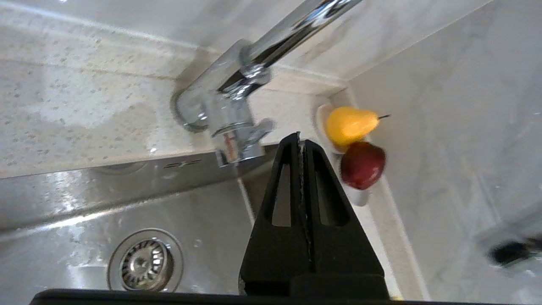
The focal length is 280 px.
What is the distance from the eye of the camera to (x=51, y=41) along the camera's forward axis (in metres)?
0.216

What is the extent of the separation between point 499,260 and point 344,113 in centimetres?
35.9

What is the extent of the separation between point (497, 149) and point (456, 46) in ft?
0.615

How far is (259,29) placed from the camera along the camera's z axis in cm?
31.6

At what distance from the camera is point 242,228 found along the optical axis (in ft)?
1.993

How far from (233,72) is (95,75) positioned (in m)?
0.132

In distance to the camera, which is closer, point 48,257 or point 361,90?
point 48,257

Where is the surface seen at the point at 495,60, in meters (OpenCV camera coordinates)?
(0.361, -0.155, 0.440)

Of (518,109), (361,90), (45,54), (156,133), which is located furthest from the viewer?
(361,90)

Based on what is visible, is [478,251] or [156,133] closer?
[156,133]

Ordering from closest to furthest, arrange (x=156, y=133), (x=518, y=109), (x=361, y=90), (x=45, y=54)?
(x=45, y=54) < (x=156, y=133) < (x=518, y=109) < (x=361, y=90)

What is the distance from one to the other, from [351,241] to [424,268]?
0.559 m

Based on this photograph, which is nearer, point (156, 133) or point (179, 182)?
point (156, 133)

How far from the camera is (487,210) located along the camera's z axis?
46.1cm

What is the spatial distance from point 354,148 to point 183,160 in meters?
0.316

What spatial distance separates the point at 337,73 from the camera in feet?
1.771

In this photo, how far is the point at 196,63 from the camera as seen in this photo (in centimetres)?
31.1

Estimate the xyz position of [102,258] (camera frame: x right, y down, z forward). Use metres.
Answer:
(-0.265, 0.160, 0.429)

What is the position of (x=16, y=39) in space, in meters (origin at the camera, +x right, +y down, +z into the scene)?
(-0.189, -0.087, 0.203)

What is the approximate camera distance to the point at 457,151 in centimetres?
48.3

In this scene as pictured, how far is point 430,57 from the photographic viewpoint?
1.634 ft

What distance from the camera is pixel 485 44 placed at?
17.56 inches

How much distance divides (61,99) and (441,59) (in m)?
0.559
